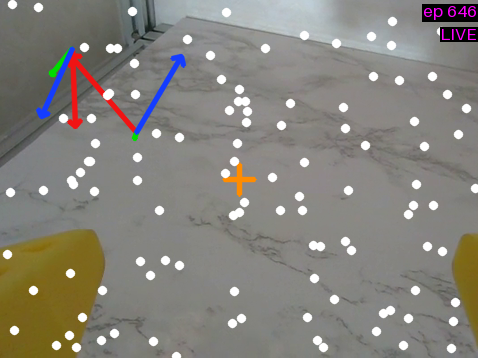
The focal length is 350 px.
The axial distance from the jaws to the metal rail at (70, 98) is 9.7 in.
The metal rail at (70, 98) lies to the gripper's left.
